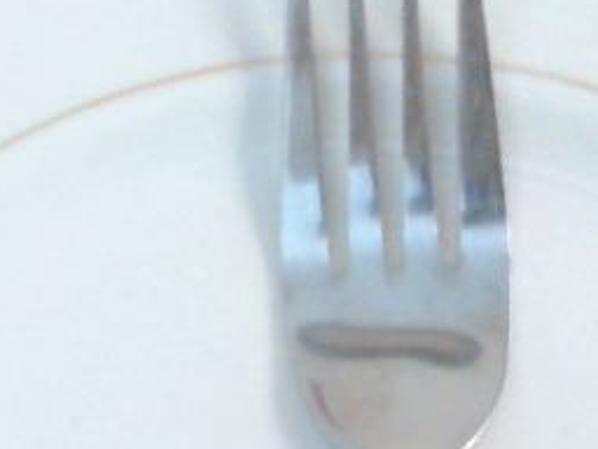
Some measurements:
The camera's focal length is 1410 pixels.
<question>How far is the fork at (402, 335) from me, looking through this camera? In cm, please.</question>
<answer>Its depth is about 16.7 centimeters.</answer>
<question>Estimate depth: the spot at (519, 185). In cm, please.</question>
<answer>It's 17.9 centimeters away.</answer>
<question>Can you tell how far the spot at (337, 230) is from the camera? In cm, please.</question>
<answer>Close to 17.4 centimeters.</answer>
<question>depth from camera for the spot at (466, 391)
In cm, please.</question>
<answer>Its depth is about 16.5 centimeters.</answer>
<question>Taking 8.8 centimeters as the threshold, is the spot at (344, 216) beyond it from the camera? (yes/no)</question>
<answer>yes</answer>
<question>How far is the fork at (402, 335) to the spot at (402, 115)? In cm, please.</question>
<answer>Best guess: 2.8 centimeters.</answer>
